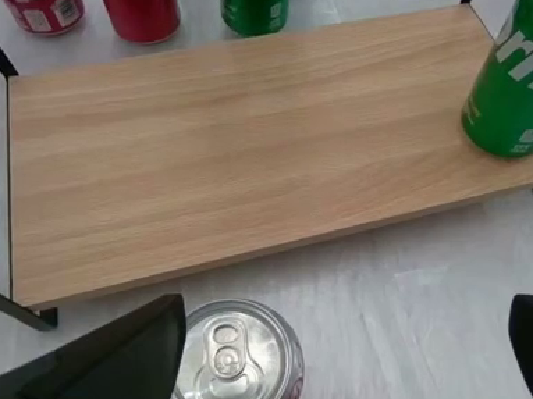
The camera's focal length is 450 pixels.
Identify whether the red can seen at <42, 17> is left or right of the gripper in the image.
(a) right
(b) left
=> b
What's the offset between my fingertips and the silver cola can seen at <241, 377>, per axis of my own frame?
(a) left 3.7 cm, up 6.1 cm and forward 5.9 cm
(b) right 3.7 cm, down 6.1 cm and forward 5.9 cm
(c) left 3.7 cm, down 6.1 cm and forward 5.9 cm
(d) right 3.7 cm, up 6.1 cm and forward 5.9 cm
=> c
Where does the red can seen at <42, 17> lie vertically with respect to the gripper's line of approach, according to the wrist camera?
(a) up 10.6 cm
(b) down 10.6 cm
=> a
